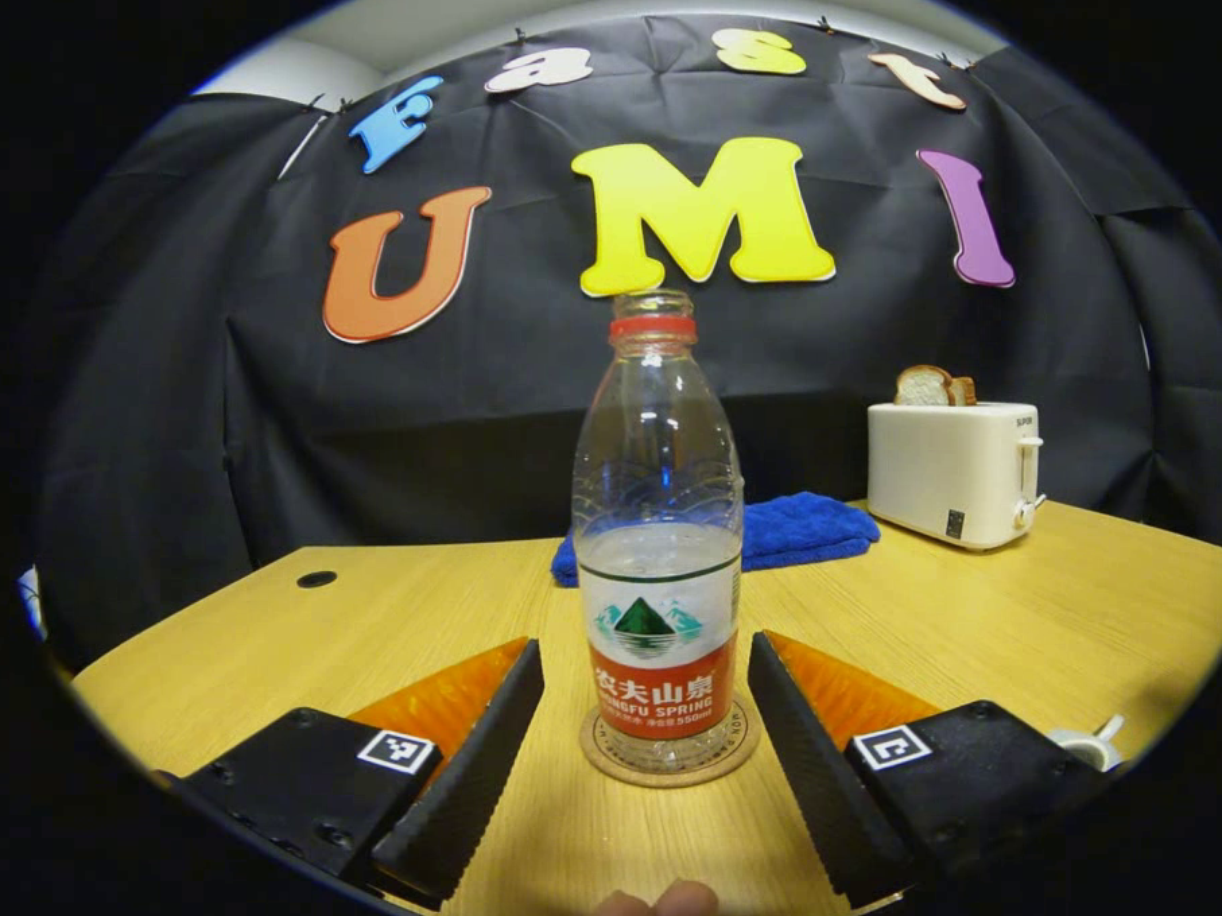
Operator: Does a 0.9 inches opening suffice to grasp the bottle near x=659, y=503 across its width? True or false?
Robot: False
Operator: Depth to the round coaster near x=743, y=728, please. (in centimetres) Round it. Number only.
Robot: 17
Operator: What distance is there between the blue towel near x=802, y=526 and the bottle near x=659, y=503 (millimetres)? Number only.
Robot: 312
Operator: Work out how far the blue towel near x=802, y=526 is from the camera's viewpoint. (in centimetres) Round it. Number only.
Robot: 40
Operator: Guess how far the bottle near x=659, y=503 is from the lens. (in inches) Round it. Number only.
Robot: 5
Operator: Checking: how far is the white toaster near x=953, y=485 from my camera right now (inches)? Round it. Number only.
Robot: 13
